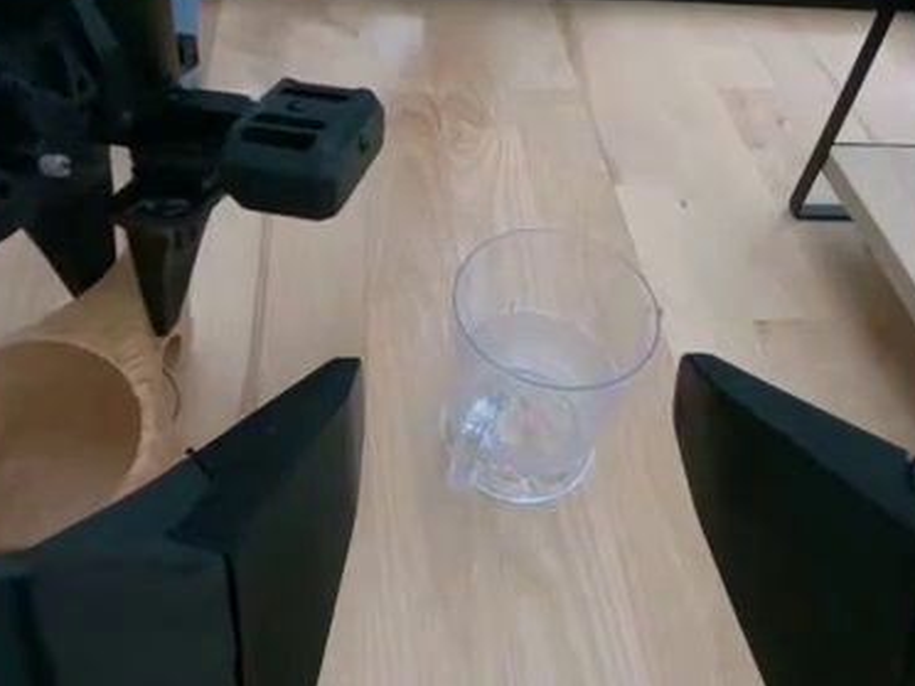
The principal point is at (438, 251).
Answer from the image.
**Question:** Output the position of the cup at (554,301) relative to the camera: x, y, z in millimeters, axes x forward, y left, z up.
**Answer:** (307, -44, -19)

